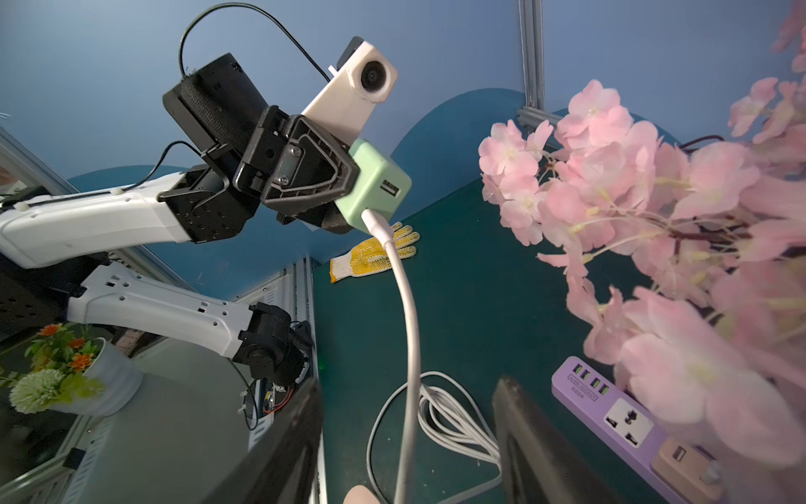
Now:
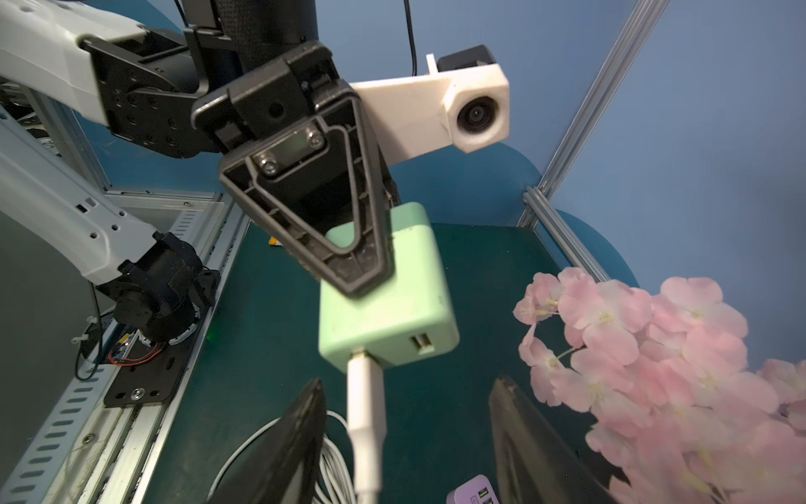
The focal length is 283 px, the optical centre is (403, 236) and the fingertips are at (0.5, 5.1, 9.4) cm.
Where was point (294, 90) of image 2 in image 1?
[272, 137]
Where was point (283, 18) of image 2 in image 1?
[247, 113]
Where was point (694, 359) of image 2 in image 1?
[599, 140]
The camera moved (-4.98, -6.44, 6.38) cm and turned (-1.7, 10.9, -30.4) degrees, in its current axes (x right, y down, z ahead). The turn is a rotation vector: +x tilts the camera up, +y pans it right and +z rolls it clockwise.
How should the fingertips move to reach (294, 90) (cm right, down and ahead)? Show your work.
Same point in image 1: (272, 137)
Lens distortion: small
Without the rotation = (272, 137) rotated by (1.7, -10.9, 30.4) degrees = (282, 45)
Shift in y = 45 − 90 = -45 px
Pixels from centre = 45 − 236 = -191 px
Depth = (focal length × move down − pixels from centre × move ahead) ÷ shift = (283 × (-6.44) − (-191) × 6.38) ÷ (-45) = (-1822.52 − (-1218.58)) ÷ (-45) = -603.94 ÷ (-45) = 13.4 cm
Right of the camera ≈ -5.1 cm
Down from the camera ≈ -6.4 cm
From the fingertips = (right, down, depth) − fingertips = (-5.1, -6.4, 13.4) − (0.5, 5.1, 9.4) = (-5.6, -11.5, 4.0) cm
Between the fingers? no
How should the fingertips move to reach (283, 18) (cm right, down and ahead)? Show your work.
Same point in image 1: (247, 113)
Lens distortion: small, but non-square pixels can throw off triangulation
Depth by eye ≈ 15.2 cm
Right of the camera ≈ -6.5 cm
Down from the camera ≈ -10.9 cm
From the fingertips = (right, down, depth) − fingertips = (-6.5, -10.9, 15.2) − (0.5, 5.1, 9.4) = (-7.0, -16.0, 5.8) cm
Between the fingers? no
